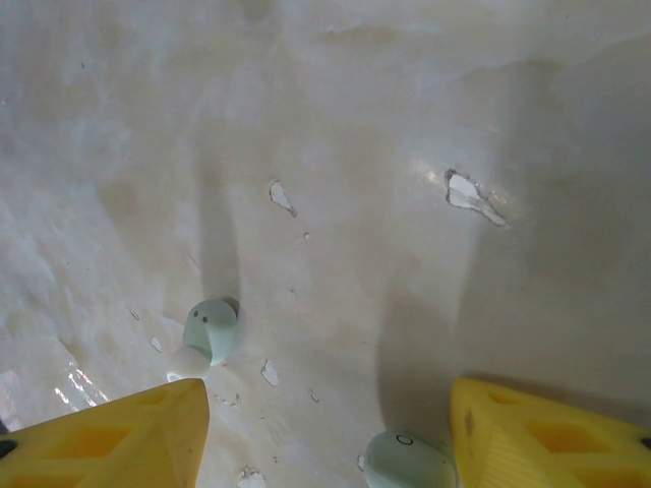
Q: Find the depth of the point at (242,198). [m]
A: 0.124m
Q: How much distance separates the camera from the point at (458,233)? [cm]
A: 9.2cm
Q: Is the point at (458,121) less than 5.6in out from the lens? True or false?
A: true
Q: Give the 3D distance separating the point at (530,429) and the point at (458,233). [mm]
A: 42mm
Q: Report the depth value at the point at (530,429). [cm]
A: 7.0cm
